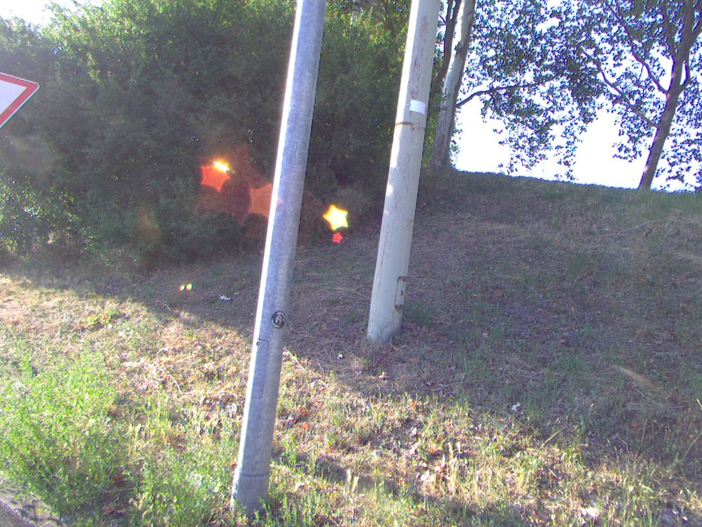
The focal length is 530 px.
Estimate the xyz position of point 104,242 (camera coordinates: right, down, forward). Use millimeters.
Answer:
(-4120, -326, 9608)

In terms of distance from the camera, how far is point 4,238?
1054cm

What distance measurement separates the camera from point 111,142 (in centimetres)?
915

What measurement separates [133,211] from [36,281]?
2122 millimetres

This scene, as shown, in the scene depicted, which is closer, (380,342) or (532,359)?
(532,359)

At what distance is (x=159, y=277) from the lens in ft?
28.9

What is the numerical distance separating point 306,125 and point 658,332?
4719mm

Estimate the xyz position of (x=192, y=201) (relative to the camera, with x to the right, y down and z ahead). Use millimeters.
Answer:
(-2498, -947, 8946)

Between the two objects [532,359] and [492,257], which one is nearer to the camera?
[532,359]

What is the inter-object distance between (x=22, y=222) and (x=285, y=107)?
387 inches

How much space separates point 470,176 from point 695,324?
8.28 metres

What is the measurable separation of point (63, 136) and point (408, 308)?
667 centimetres

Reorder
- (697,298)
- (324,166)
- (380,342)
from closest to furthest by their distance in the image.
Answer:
1. (380,342)
2. (697,298)
3. (324,166)

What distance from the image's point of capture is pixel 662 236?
28.2 feet

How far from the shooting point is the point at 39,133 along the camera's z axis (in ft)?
31.1

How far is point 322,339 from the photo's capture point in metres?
5.87

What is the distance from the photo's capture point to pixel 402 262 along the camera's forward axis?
561 cm

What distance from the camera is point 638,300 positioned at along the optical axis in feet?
21.3

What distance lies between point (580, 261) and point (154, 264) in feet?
21.7

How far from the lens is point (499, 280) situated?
7.25m

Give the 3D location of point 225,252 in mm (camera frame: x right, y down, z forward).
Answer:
(-2119, -176, 9461)

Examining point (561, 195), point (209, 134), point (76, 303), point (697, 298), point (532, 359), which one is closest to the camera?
point (532, 359)

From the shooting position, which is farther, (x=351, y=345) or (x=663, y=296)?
(x=663, y=296)
